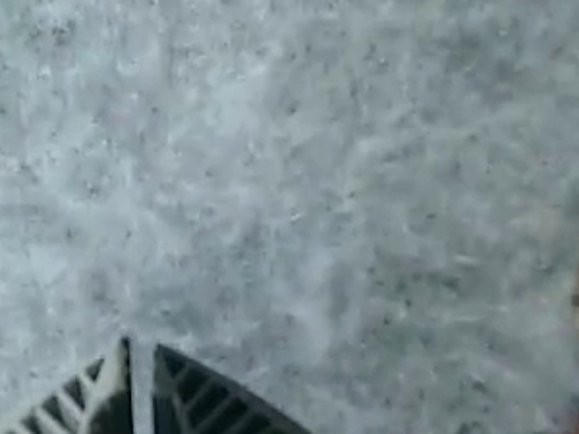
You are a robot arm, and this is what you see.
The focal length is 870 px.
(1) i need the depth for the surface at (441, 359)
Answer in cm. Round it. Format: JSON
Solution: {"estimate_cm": 15}
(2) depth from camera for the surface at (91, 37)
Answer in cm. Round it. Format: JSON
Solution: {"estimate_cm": 15}
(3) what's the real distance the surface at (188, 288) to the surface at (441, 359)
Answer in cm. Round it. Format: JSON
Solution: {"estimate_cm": 5}
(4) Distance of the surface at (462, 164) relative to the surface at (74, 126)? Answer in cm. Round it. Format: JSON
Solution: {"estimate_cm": 7}
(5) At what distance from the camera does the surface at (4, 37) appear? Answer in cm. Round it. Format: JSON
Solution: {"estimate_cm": 15}
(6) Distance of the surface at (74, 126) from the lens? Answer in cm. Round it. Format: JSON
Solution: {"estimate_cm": 15}
